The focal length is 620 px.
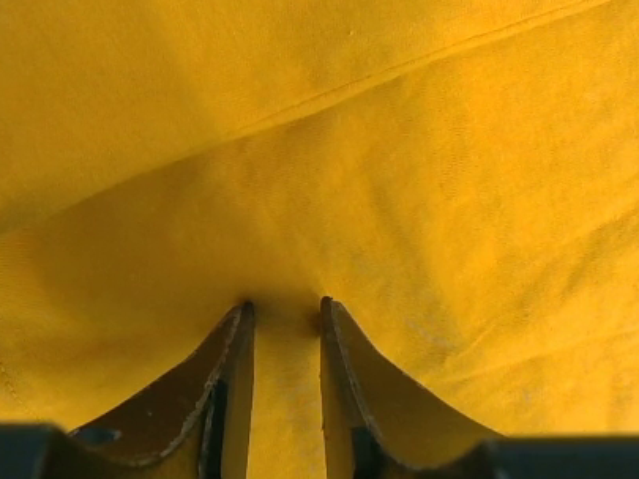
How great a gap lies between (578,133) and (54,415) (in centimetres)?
14.2

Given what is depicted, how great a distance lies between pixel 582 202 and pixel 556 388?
5.6cm

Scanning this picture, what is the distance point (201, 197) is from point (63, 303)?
0.131ft

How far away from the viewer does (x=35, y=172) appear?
0.12 m

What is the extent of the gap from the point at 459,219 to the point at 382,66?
42 mm

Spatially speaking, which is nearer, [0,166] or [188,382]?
[188,382]

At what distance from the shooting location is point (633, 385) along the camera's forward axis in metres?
0.18

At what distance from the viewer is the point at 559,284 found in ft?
0.54

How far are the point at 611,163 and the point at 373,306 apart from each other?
2.68 inches

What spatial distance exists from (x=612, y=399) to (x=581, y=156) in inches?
3.06

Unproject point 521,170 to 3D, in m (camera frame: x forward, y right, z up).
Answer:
(0.150, 0.048, 0.016)

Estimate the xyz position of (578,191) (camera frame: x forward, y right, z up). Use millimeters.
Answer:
(155, 64, 12)

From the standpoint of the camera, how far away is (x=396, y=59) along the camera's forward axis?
13.3 centimetres

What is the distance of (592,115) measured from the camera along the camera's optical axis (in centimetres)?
14.8

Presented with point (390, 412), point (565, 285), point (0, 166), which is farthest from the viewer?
point (565, 285)

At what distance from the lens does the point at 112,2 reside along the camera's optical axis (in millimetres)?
117

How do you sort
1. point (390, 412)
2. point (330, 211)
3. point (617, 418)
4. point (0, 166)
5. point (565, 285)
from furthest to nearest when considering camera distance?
point (617, 418) > point (565, 285) > point (330, 211) > point (0, 166) > point (390, 412)

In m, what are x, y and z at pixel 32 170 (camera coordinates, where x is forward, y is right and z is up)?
(0.125, -0.059, 0.014)

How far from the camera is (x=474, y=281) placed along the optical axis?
15.9 cm

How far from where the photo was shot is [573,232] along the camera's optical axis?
159 mm

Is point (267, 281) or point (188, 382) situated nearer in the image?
point (188, 382)

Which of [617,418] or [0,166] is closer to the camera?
[0,166]

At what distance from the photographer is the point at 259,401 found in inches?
6.24
